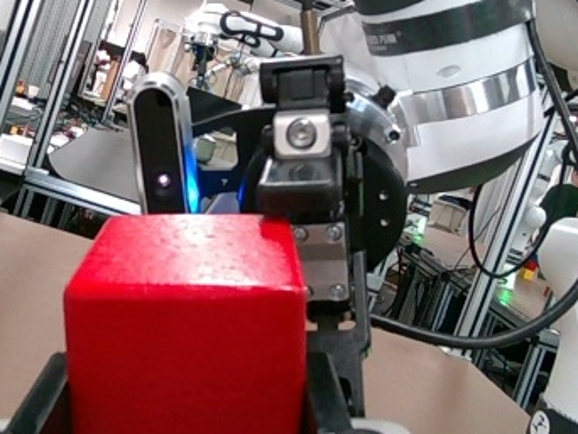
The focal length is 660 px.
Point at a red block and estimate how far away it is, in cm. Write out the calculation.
Position in the image: (181, 304)
Endpoints: (68, 352), (305, 352)
Size in pixels = 305 - 68 = 237 px
Physical size ~ 4.9 cm
Distance = focal length * physical size / size in pixels = 660 * 4.9 / 237 = 13.6 cm
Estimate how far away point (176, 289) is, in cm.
13.6
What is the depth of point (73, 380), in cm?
13.8
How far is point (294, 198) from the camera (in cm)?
18.3
